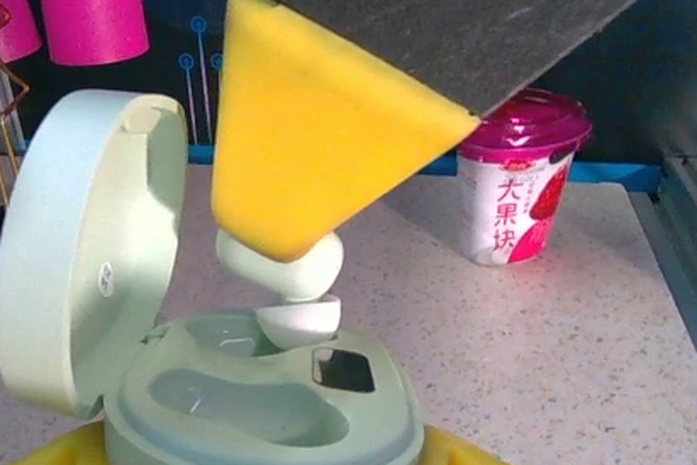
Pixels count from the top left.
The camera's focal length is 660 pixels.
nearer item, the pale green charging case vs the pink-lidded cup ... the pale green charging case
real length of the pink-lidded cup ... 12.8cm
